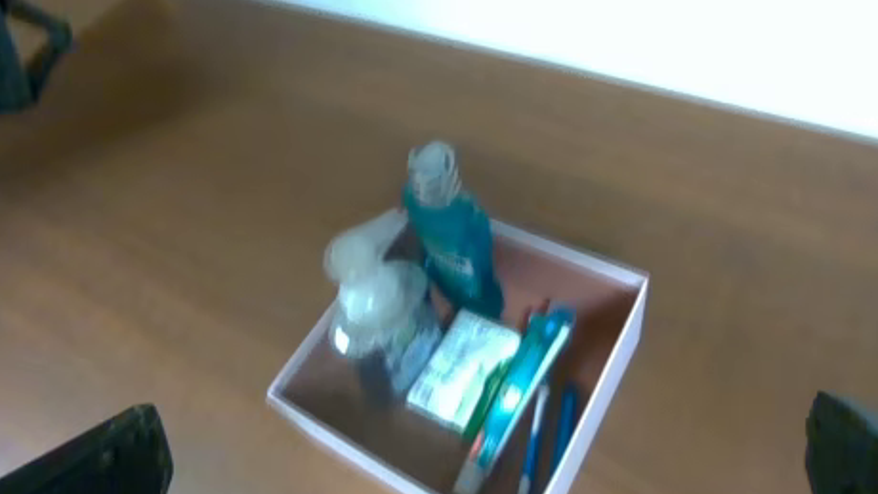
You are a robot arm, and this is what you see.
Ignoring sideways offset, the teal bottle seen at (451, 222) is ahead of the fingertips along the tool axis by 0.31 m.
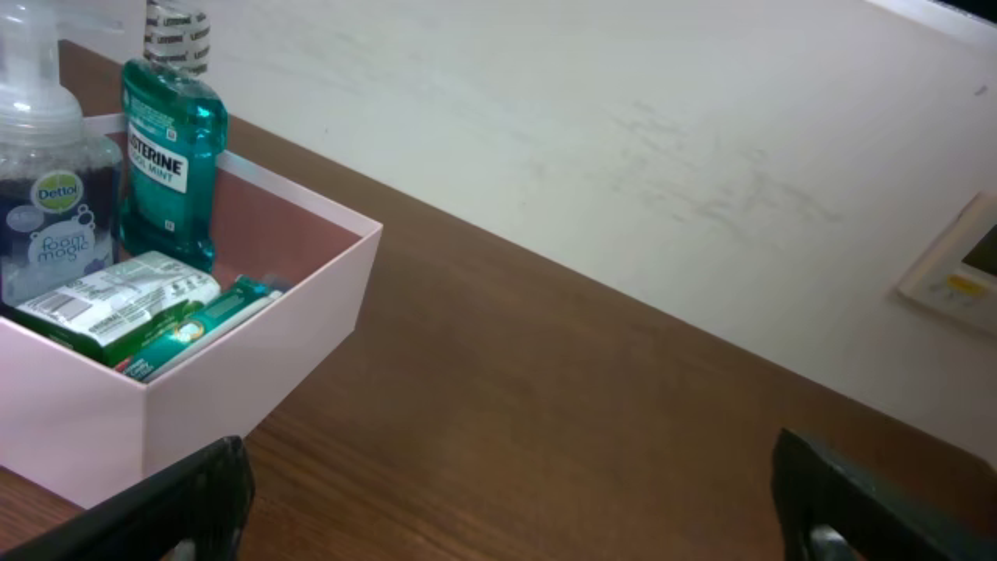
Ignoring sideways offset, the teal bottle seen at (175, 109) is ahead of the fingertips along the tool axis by 0.24 m.
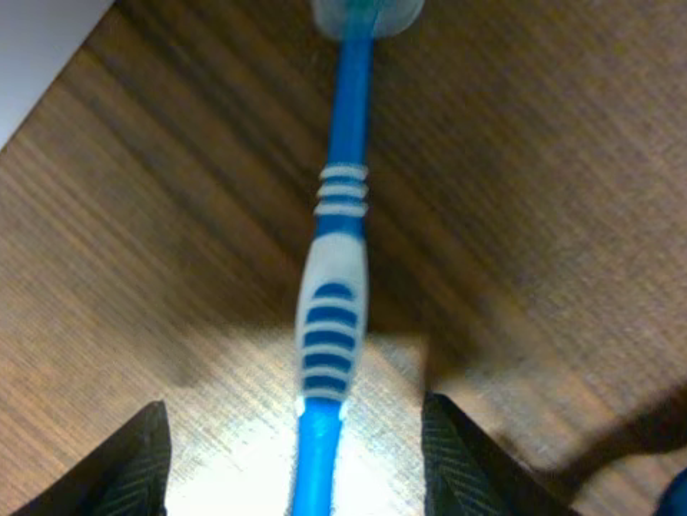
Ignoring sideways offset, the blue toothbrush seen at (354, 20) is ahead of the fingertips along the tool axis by 0.02 m.
